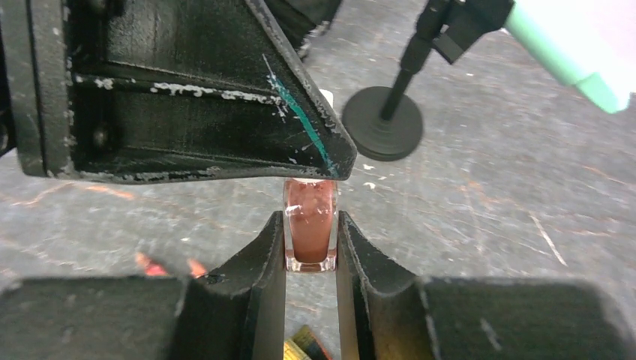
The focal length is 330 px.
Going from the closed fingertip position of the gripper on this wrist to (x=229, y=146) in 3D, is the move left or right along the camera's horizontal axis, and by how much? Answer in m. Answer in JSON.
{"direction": "left", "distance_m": 0.024}

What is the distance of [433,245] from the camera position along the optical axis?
370 millimetres

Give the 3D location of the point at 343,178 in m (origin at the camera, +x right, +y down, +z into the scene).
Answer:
(0.009, -0.001, 0.116)

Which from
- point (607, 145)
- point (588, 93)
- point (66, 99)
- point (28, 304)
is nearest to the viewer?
point (28, 304)

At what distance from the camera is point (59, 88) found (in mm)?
63

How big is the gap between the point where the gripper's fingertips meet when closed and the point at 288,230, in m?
0.030

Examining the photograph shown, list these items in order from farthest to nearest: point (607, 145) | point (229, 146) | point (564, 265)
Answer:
1. point (607, 145)
2. point (564, 265)
3. point (229, 146)

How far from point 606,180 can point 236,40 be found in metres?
0.532

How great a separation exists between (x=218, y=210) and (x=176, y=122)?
0.967ft

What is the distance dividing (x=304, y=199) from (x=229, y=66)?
5.3 centimetres

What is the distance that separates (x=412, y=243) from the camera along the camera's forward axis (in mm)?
370

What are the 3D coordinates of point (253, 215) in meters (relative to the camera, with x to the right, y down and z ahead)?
(-0.072, 0.039, 0.368)

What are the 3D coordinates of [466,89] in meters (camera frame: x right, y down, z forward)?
(0.220, -0.133, 0.471)

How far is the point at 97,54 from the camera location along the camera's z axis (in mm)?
71

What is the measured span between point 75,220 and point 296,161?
0.359 metres

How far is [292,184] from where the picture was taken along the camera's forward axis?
12.0 centimetres

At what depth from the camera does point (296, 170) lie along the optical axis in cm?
10.7

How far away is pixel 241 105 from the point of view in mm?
91

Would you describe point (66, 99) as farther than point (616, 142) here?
No

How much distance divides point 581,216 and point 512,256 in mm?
115

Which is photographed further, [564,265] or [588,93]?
[564,265]

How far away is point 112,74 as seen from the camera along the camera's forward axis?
72 mm

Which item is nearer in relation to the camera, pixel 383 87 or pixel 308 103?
pixel 308 103

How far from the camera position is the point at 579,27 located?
0.686ft

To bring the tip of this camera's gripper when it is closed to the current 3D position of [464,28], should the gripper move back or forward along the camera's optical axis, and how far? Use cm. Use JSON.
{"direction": "forward", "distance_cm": 10.6}

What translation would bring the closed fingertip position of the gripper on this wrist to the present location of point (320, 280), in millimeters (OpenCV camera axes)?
(6, 89, 195)

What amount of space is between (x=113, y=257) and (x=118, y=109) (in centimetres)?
32.1
